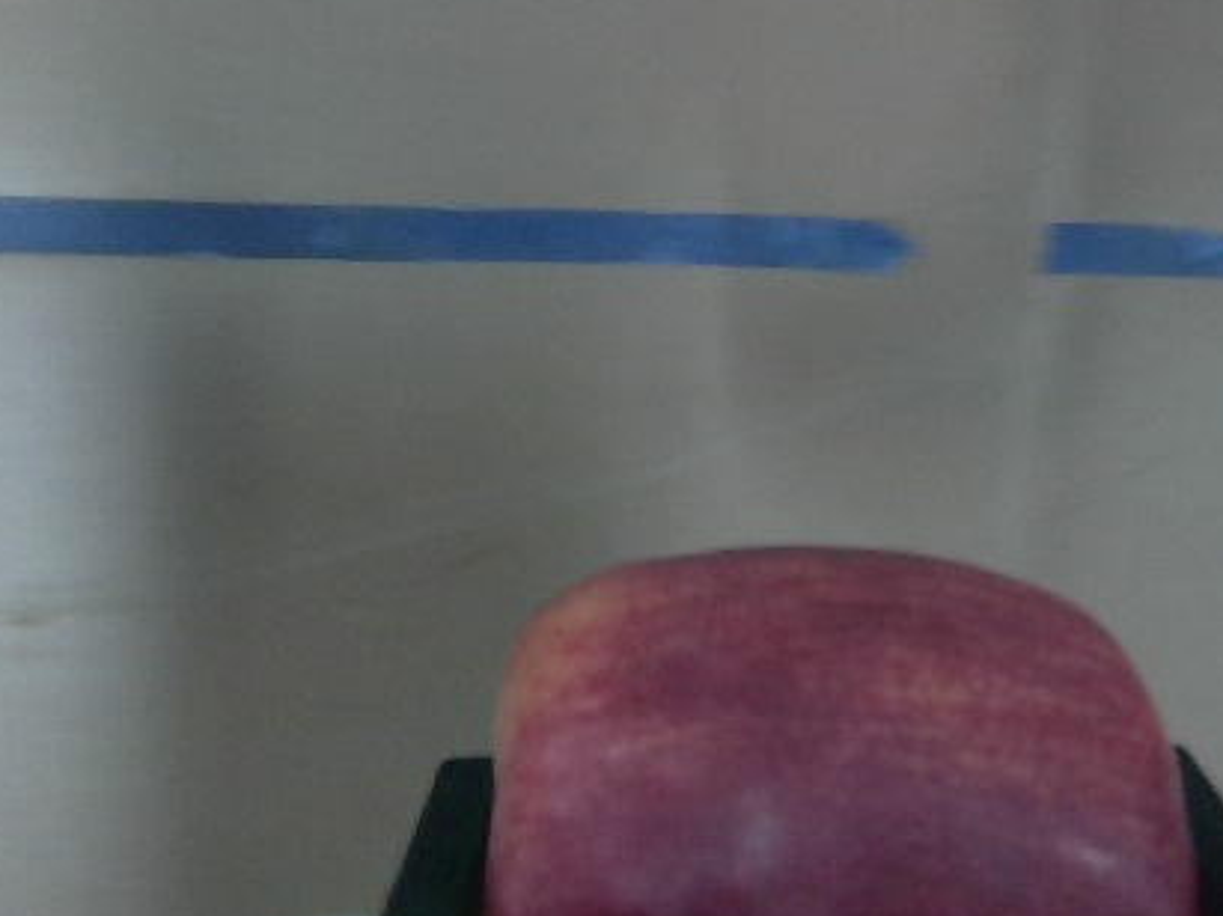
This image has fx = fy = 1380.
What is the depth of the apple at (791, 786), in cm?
13.6
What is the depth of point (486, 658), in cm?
25.6
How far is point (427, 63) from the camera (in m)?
0.240
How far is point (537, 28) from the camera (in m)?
0.241
